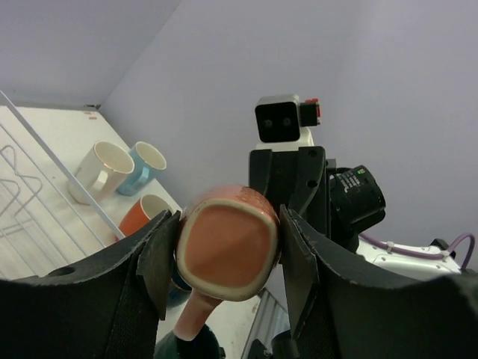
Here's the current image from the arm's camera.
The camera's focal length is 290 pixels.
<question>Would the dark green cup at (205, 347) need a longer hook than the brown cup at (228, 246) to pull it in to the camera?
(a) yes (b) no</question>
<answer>(a)</answer>
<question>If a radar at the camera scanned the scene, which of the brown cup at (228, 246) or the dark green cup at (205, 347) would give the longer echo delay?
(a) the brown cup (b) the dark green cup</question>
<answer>(b)</answer>
